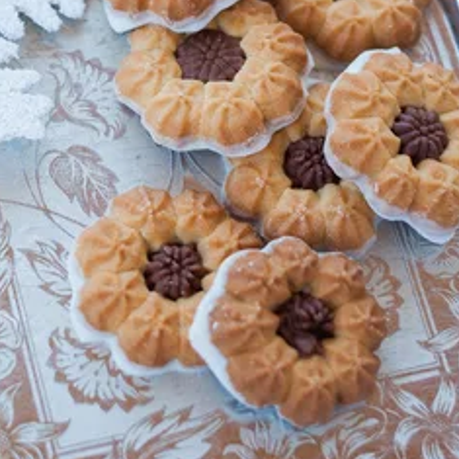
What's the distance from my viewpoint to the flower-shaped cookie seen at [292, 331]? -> Maybe 20.0 inches.
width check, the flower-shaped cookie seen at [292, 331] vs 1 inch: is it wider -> yes
